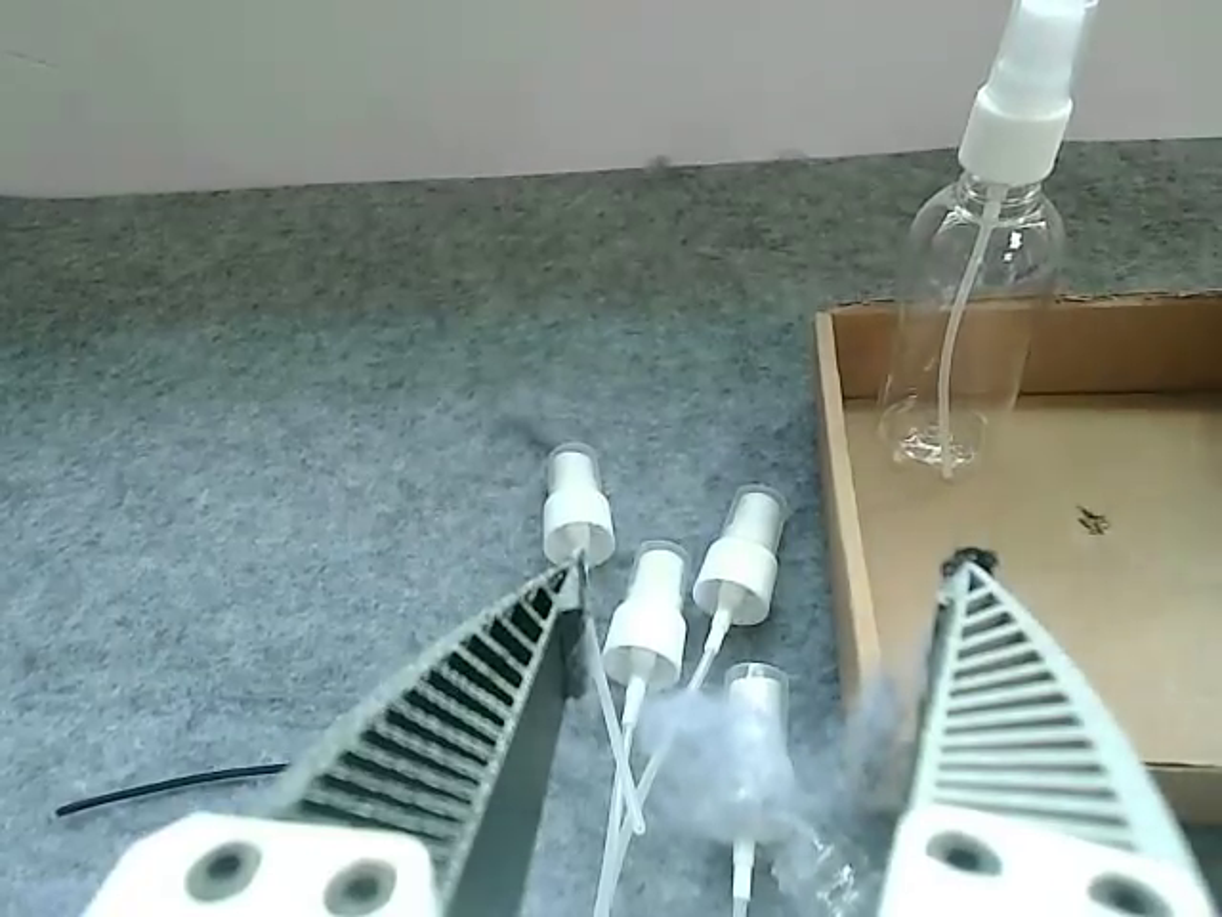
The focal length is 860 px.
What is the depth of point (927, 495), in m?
0.283
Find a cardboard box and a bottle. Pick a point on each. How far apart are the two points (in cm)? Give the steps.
Cardboard box: at (1096, 497), depth: about 27.5 cm
Bottle: at (986, 239), depth: about 22.5 cm
Gap across the image: about 9.0 cm
Depth gap = 27.5 - 22.5 = 5.0 cm
Distance = sqrt(gap across the image^2 + depth gap^2) = sqrt(9.0^2 + 5.0^2) = 10.3 cm
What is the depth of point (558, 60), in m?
0.401
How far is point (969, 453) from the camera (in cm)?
28.1
